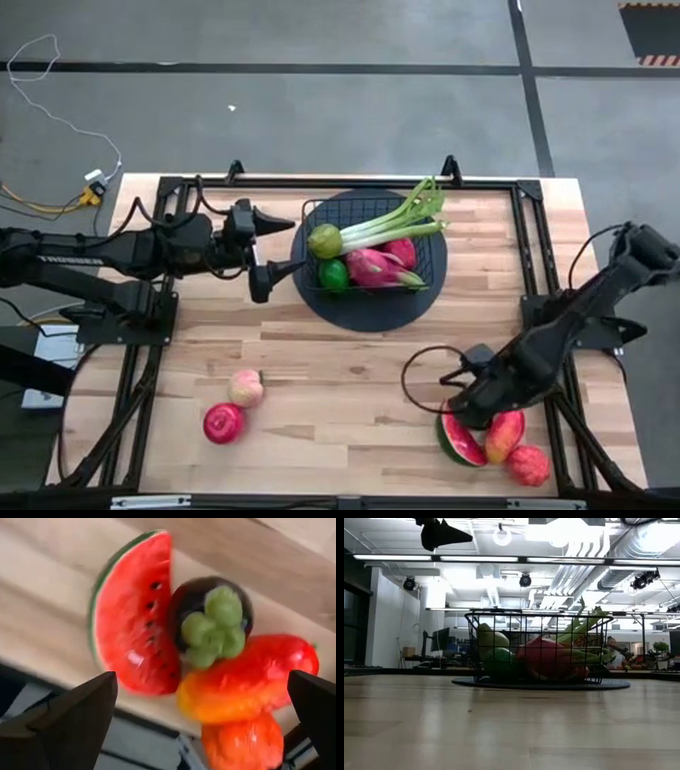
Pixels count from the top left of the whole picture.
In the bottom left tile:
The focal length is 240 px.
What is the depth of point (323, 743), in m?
0.08
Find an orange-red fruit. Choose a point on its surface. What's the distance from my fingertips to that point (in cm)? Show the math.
Where the fingertips would meet: at (206, 679), depth: about 10.9 cm
Orange-red fruit: at (242, 743), depth: about 20.6 cm
Ahead = object depth - fingertip depth = 20.6 - 10.9 = 9.7 cm
Right of the fingertips: about 4.0 cm
Down from the fingertips: about 7.2 cm
Total distance = sqrt(ahead^2 + right^2 + down^2) = sqrt(9.7^2 + 4.0^2 + 7.2^2) = 12.7 cm
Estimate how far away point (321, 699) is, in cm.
8.4
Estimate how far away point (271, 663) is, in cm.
16.4
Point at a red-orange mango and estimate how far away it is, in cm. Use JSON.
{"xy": [253, 679], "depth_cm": 16.6}
